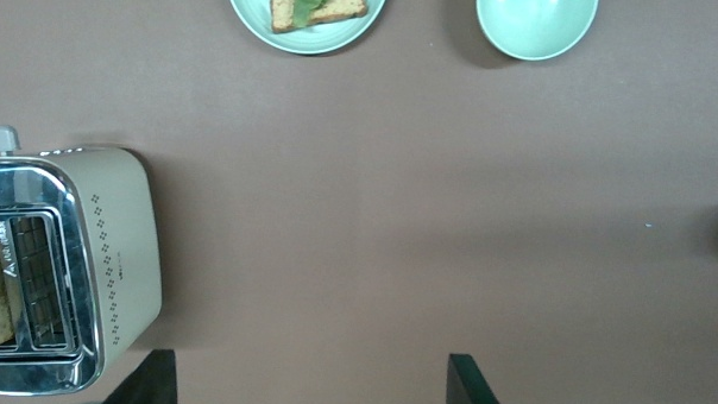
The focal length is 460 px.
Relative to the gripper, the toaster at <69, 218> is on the left.
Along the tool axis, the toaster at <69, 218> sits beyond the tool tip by 28.0 cm.
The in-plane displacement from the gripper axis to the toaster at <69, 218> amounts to 25.3 cm to the left and 2.5 cm up.
